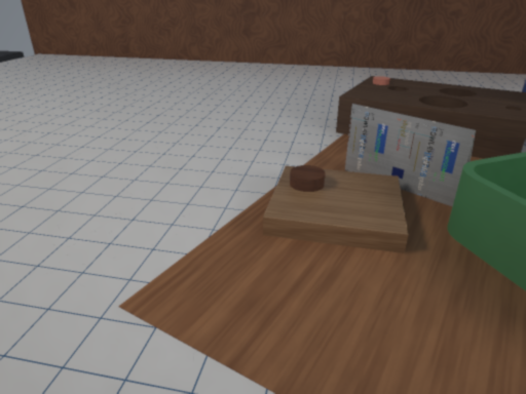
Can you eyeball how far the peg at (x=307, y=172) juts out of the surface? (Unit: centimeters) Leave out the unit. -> 1.0
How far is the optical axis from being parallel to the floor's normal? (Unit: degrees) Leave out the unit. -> 62
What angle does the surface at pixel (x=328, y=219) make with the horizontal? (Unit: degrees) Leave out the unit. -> 1
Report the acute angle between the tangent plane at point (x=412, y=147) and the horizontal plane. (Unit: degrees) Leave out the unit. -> 90
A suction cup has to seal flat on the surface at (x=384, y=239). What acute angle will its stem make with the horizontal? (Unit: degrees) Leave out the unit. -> 0
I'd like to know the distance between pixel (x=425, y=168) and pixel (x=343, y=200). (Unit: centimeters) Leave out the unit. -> 8.1
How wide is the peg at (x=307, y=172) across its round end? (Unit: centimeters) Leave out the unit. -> 2.7
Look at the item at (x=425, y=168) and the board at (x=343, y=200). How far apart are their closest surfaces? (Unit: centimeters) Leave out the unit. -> 0.9
